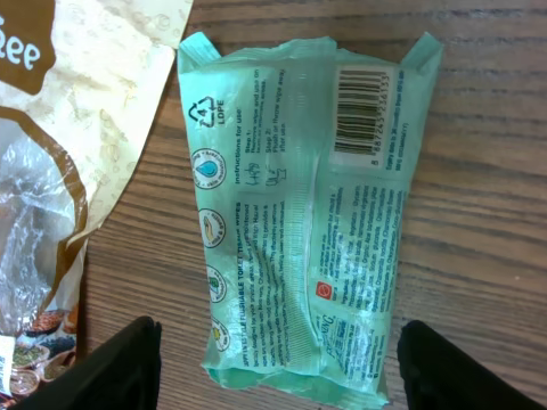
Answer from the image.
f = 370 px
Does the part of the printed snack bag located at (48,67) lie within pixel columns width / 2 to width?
No
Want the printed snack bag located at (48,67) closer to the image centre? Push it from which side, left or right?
Left
